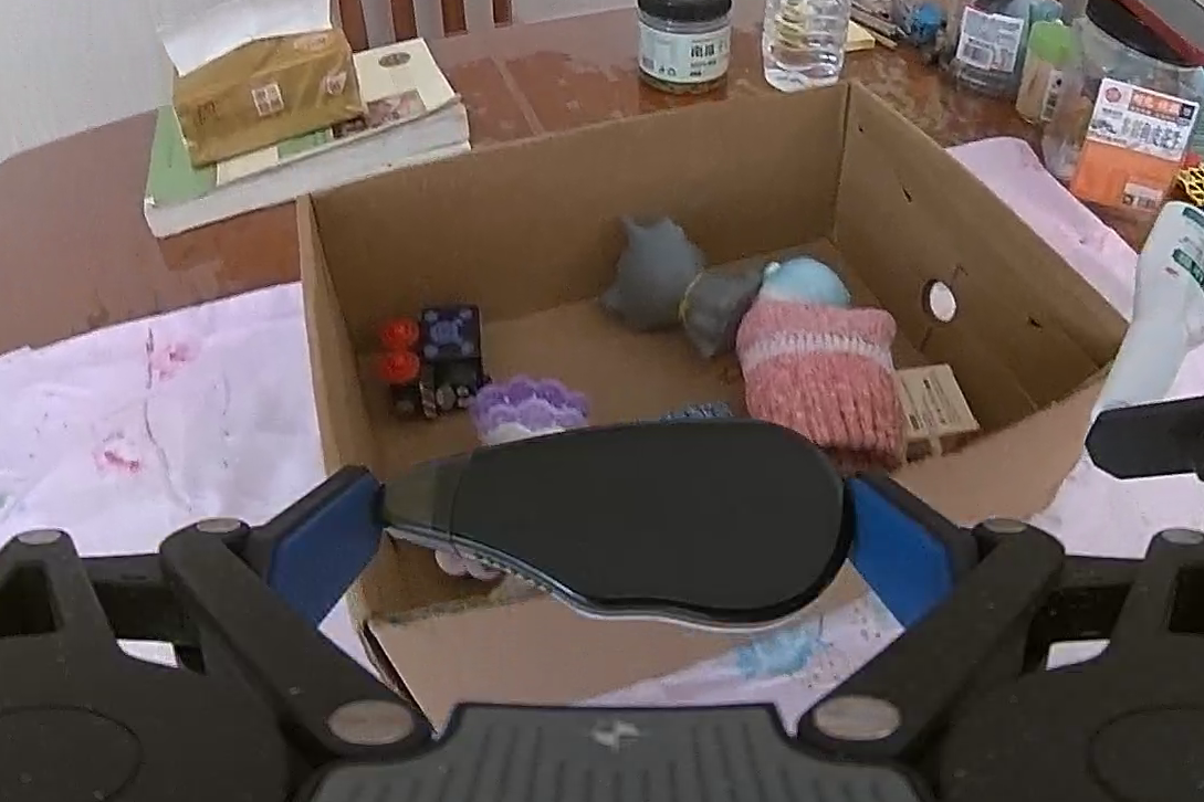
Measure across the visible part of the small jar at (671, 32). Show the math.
Real size ≈ 6.8 cm
Edge pixels: (638, 32), (730, 32)
Size in the image = 730 − 638 = 92 px
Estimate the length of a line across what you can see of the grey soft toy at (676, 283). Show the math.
Real size ≈ 4.6 cm
Edge pixels: (654, 329), (695, 246)
Size in the image = √((695 − 654)² + (329 − 246)²) = 93 px
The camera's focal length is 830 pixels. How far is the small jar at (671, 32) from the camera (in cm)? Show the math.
Distance = focal length × real size / size in the image = 830 × 6.8 / 92 = 61.3 cm
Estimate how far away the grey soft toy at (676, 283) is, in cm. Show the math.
Distance = focal length × real size / size in the image = 830 × 4.6 / 93 = 41.1 cm
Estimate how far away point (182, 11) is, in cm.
116.6
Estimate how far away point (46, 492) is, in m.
0.333
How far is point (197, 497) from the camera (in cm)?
34.0
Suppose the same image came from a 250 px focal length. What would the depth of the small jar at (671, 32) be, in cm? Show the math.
Distance = focal length × real size / size in the image = 250 × 6.8 / 92 = 18.5 cm
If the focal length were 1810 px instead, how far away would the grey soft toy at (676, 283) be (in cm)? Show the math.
Distance = focal length × real size / size in the image = 1810 × 4.6 / 93 = 89.5 cm
